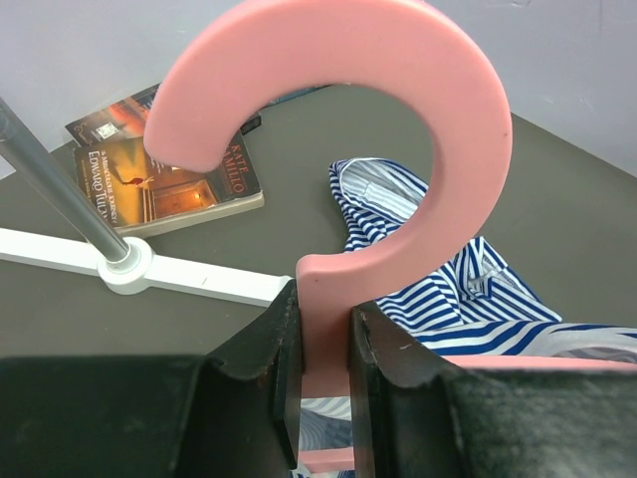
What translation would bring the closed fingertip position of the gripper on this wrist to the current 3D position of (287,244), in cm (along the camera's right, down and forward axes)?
(-4.3, -1.4, 30.5)

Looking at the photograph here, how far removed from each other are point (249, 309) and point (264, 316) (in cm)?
31.6

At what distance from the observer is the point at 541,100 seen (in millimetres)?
598

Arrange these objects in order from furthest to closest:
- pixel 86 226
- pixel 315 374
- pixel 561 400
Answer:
1. pixel 86 226
2. pixel 315 374
3. pixel 561 400

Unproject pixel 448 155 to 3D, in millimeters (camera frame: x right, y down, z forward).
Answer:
(27, -18, 83)

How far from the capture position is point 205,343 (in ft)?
1.281

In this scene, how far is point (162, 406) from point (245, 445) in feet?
0.098

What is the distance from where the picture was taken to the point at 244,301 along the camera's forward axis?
40.9 cm

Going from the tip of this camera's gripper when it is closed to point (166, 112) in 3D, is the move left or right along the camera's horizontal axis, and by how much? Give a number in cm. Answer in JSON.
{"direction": "left", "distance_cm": 3.1}

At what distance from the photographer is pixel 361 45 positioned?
2.69 inches

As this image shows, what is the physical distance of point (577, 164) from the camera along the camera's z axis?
1.786ft

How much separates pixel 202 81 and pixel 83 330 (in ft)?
1.341

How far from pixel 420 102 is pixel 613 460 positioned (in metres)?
0.064

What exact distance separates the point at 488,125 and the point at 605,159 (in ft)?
2.005

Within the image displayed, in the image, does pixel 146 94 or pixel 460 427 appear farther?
pixel 146 94

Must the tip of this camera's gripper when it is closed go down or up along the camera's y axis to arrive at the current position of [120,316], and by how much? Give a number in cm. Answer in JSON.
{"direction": "down", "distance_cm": 6.0}

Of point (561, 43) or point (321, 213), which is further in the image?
point (561, 43)

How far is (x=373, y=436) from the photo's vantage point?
62 mm

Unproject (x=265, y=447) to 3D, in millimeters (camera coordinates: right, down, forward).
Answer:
(-10, 35, 64)

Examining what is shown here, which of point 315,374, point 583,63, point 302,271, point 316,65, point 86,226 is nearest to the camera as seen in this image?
point 316,65

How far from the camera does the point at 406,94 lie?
0.244 ft

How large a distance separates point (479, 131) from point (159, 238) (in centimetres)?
43.3

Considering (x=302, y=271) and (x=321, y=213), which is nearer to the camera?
(x=302, y=271)

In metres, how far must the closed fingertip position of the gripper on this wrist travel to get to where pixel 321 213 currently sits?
0.335

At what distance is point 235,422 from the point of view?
0.051 meters

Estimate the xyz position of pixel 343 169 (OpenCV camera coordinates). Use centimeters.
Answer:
(2.4, -8.4, 46.8)

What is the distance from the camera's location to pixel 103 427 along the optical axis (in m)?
0.031
